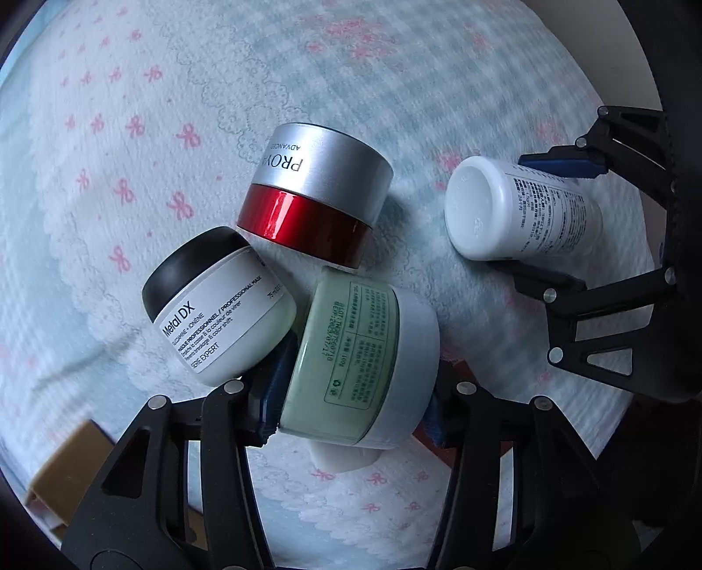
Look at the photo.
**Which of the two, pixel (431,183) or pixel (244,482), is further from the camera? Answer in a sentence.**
That would be pixel (431,183).

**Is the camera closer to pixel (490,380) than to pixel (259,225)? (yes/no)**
No

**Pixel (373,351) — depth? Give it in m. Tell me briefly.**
Around 0.08 m.

